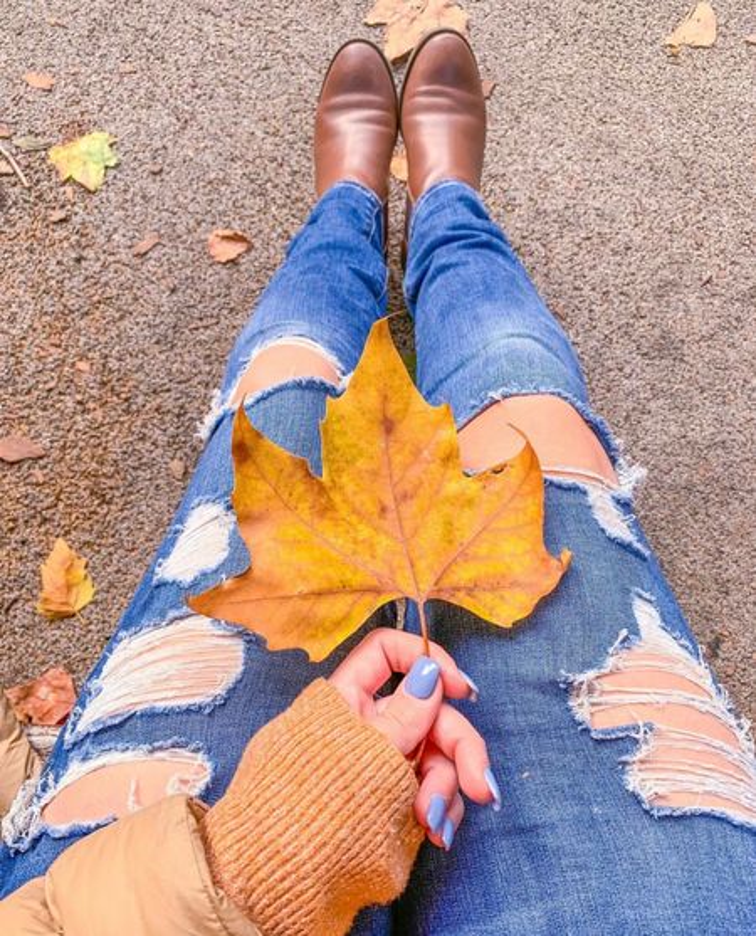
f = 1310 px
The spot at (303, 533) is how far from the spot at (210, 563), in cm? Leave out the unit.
13.4

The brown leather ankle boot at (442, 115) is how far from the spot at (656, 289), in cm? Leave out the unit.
29.0

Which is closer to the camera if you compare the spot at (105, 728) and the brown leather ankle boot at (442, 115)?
spot at (105, 728)

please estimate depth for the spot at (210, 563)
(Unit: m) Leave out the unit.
0.963

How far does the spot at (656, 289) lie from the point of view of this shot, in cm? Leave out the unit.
138.2

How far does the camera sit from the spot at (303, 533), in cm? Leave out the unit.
85.5

